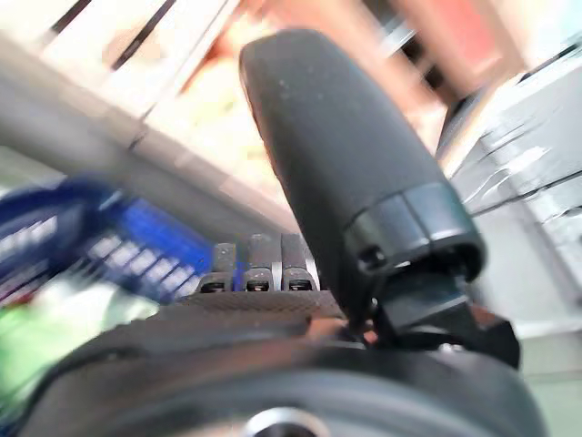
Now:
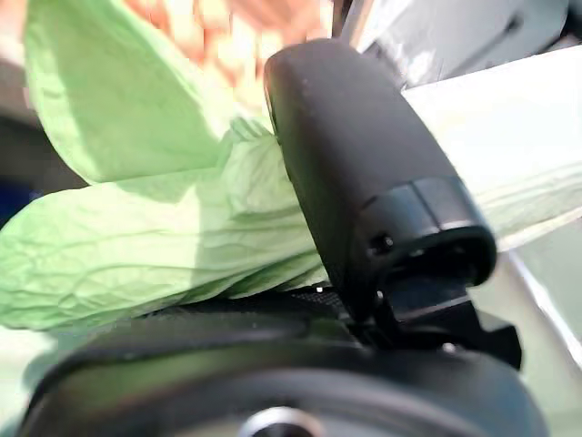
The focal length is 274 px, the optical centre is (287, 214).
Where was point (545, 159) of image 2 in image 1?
out of view
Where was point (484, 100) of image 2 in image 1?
out of view
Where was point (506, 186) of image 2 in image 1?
out of view
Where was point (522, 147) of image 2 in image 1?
out of view
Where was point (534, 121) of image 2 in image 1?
out of view
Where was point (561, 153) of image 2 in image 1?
out of view
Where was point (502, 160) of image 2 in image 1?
out of view
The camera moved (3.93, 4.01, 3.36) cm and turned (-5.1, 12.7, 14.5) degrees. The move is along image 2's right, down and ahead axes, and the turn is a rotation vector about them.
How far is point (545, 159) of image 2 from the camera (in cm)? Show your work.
Match in image 1: out of view, so can't triangulate
Depth ~ 10.2 cm
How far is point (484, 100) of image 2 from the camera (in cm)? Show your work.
Match in image 1: out of view, so can't triangulate
Depth ~ 10.7 cm
